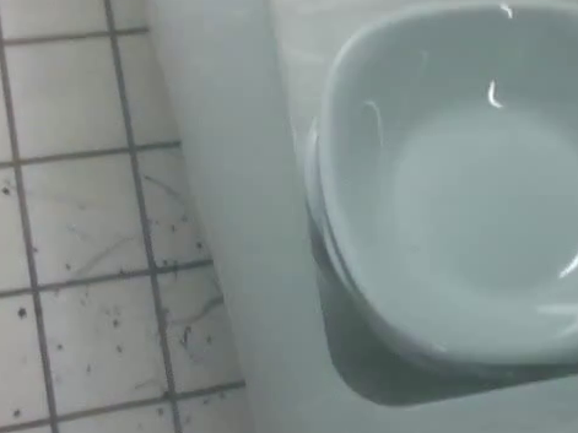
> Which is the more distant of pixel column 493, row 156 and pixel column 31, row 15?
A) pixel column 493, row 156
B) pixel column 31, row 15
B
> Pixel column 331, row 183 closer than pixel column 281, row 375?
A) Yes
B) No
B
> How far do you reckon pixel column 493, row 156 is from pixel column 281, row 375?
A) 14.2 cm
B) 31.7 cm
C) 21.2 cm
A
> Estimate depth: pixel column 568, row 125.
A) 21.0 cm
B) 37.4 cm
B
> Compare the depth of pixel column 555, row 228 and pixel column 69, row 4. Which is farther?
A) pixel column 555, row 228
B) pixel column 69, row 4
B
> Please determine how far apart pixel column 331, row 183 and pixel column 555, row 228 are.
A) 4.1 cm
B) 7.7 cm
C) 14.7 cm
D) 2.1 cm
B
